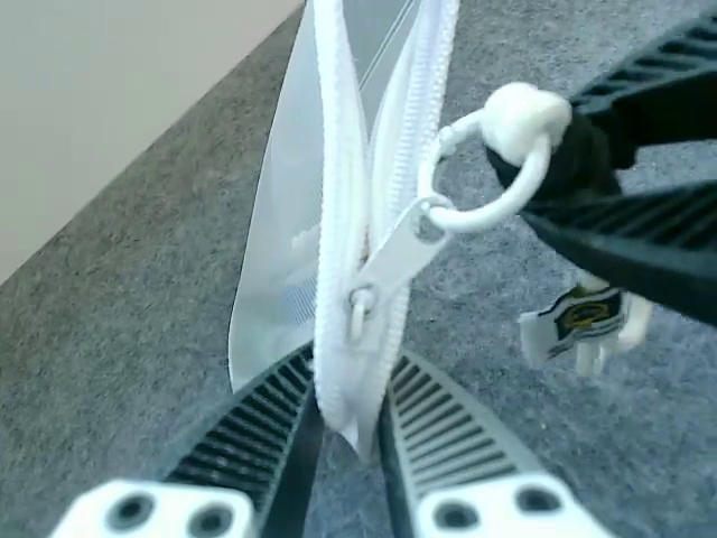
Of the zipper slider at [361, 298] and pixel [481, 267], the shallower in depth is the zipper slider at [361, 298].
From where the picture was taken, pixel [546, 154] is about 10.1 cm away.
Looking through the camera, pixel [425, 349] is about 24.1 cm away.
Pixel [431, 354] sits 23.9 cm from the camera.
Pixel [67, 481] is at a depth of 28.4 cm.
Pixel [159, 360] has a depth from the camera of 30.3 cm.
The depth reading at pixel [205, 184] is 37.3 cm.
